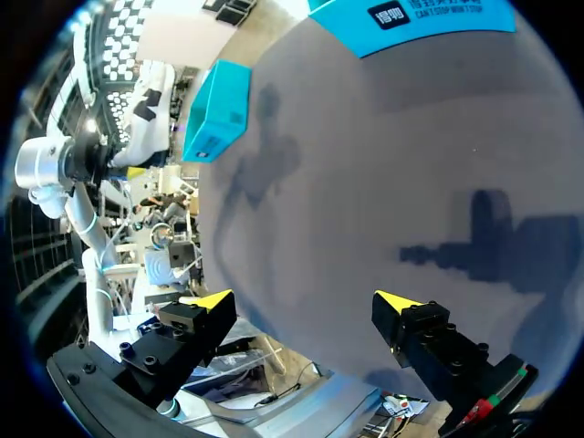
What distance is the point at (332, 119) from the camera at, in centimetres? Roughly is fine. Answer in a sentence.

From the viewpoint of this photo, the point at (332, 119) is 31 cm away.

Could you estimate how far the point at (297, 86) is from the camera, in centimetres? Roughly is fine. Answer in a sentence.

In this image, the depth of the point at (297, 86) is roughly 37 cm.

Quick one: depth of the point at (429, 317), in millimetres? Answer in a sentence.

The distance from the camera to the point at (429, 317) is 63 mm.

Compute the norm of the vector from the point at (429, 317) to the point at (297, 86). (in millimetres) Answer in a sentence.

The distance from the point at (429, 317) to the point at (297, 86) is 488 mm.

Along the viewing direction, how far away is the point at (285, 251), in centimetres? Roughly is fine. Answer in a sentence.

The point at (285, 251) appears at a camera distance of 43 cm.

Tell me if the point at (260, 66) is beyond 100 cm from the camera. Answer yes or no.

No

